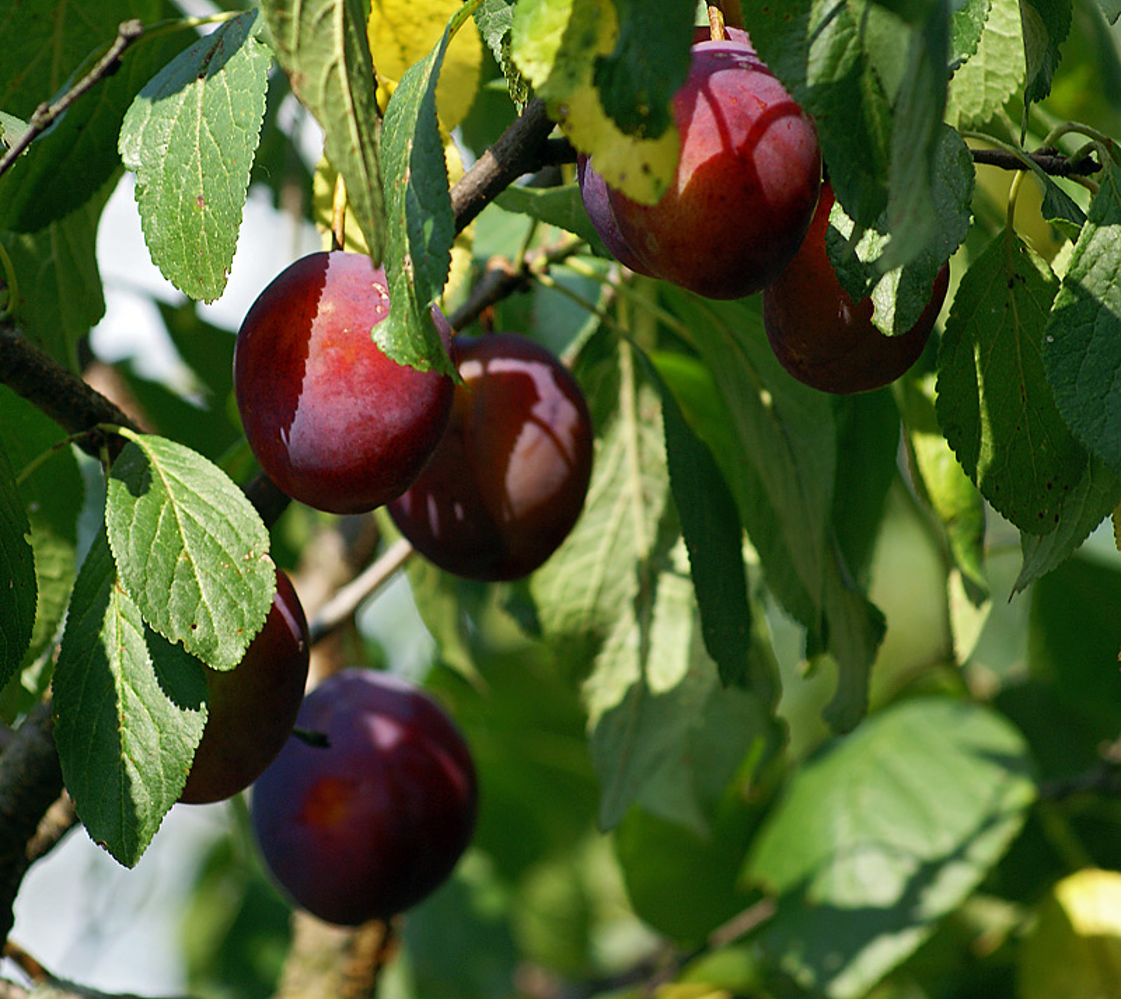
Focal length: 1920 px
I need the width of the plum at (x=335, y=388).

3.8 centimetres

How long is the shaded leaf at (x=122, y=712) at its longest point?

5.6 centimetres

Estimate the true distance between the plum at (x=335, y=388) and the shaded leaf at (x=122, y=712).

6.6 centimetres

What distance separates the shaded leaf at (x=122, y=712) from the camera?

32.5 centimetres

